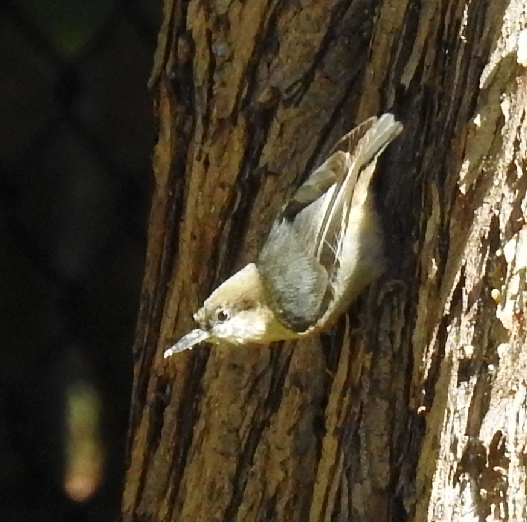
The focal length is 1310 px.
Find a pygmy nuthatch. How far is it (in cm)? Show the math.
Pixel: (307, 252)
Edge pixels: (168, 356), (402, 125)
Size in the image = √((402 - 168)² + (356 - 125)²) = 329 px
Physical size ≈ 9.7 cm
Distance = focal length × physical size / size in the image = 1310 × 9.7 / 329 = 38.6 cm
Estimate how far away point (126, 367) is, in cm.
52.8
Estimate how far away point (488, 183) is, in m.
0.344
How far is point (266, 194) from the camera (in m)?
0.397
